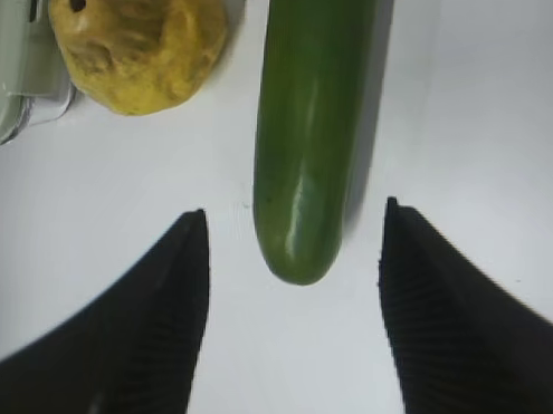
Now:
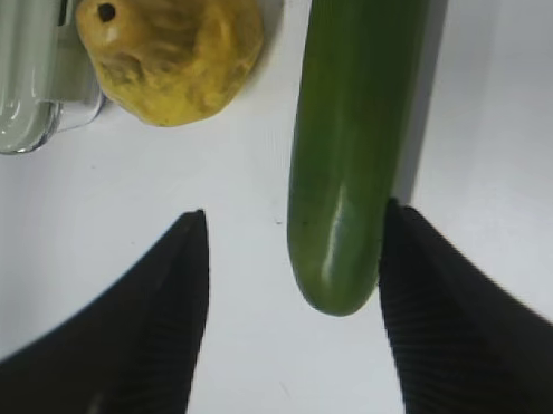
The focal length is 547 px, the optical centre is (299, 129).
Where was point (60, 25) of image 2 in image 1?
[31, 21]
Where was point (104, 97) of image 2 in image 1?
[74, 91]
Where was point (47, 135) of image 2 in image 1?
[18, 128]
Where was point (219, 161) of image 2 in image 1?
[187, 150]
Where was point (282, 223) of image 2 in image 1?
[249, 204]
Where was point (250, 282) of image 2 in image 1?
[220, 265]
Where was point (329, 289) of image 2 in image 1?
[292, 260]
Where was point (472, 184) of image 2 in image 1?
[421, 160]
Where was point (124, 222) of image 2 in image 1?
[96, 214]
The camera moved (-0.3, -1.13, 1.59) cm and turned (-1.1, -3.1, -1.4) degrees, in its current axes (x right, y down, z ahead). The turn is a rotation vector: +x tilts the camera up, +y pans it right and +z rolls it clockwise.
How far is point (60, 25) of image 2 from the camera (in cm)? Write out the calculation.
Same point in image 1: (31, 21)
Lens distortion: small
Without the rotation = (31, 21) rotated by (1.1, 3.1, 1.4) degrees = (69, 7)
Disparity in y = 7 - 25 = -18 px
Pixels from centre = 7 - 129 = -122 px
Depth = (focal length * move down - pixels from centre * move ahead) / disparity = (547 * (-1.13) - (-122) * 1.59) / (-18) = (-618.11 - (-193.98)) / (-18) = -424.13 / (-18) = 23.6 cm
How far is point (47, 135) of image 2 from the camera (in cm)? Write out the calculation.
Same point in image 1: (18, 128)
Lens distortion: small
Without the rotation = (18, 128) rotated by (1.1, 3.1, 1.4) degrees = (55, 111)
Disparity in y = 111 - 135 = -24 px
Pixels from centre = 111 - 129 = -18 px
Depth = (focal length * move down - pixels from centre * move ahead) / disparity = (547 * (-1.13) - (-18) * 1.59) / (-24) = (-618.11 - (-28.62)) / (-24) = -589.49 / (-24) = 24.6 cm
